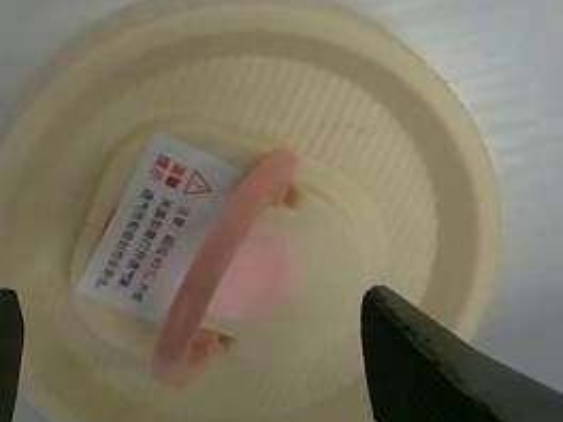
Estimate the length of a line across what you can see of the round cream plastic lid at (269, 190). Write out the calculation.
Real size ≈ 11.6 cm
Endpoints: (51, 418), (406, 49)
Size in pixels = √((406 - 51)² + (418 - 49)²) = 512 px
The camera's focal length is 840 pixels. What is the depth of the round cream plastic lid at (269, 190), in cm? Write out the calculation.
Depth = focal length · real size / size in pixels = 840 · 11.6 / 512 = 19.0 cm
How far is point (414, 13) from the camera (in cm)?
18.2
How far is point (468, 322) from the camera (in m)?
0.194
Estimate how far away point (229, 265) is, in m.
0.181
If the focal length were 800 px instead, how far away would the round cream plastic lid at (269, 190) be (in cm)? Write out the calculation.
Depth = focal length · real size / size in pixels = 800 · 11.6 / 512 = 18.1 cm
